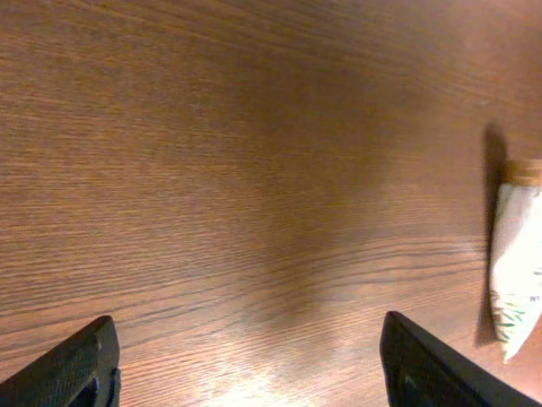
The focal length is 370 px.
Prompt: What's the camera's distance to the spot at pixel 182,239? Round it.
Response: 20 centimetres.

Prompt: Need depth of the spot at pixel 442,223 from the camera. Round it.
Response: 35 centimetres.

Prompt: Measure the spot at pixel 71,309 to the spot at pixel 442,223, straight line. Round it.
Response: 32 centimetres.

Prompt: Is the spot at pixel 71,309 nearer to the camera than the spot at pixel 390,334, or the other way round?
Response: The spot at pixel 390,334.

